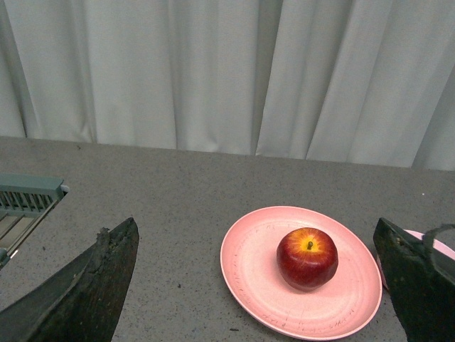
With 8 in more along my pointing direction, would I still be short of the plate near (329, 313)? No
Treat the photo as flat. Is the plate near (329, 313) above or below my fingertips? Below
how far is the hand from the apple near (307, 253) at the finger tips Approx. 11.4 in
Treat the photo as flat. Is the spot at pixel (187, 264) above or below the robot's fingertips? Below
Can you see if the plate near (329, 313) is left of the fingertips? No
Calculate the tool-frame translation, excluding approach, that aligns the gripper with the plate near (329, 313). Right 4.9 in, down 10.7 in
